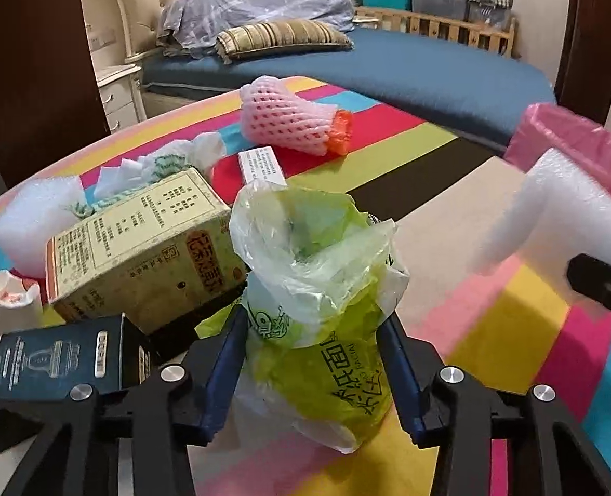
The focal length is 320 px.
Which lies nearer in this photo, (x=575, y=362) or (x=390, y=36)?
(x=575, y=362)

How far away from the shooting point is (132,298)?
0.435 feet

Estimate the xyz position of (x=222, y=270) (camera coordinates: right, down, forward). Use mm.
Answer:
(-42, 12, 160)

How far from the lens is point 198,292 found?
158mm

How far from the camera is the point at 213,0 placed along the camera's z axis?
1.175 m

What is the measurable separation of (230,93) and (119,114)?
123.7 centimetres

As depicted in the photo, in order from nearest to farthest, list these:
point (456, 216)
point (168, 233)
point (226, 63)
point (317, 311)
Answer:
point (317, 311), point (168, 233), point (456, 216), point (226, 63)

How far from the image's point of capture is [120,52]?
1358 millimetres

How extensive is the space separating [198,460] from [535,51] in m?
4.162

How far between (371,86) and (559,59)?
338.4cm

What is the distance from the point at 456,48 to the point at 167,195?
2016mm

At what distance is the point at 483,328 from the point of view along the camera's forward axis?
0.487 feet

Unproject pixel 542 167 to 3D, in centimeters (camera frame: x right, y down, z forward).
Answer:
(10.1, -3.3, 10.6)

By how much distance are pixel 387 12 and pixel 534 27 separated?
1.742 metres

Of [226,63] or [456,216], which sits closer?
[456,216]

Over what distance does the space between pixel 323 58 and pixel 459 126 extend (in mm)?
643

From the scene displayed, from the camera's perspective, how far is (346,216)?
0.128 m

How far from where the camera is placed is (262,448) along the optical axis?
0.114 meters

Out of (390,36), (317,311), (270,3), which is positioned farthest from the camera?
(390,36)

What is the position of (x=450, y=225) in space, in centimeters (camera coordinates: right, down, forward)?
(10.0, -1.5, 20.6)

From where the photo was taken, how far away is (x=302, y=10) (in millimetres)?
1470

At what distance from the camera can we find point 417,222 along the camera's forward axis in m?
0.209

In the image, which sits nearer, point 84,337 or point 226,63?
point 84,337
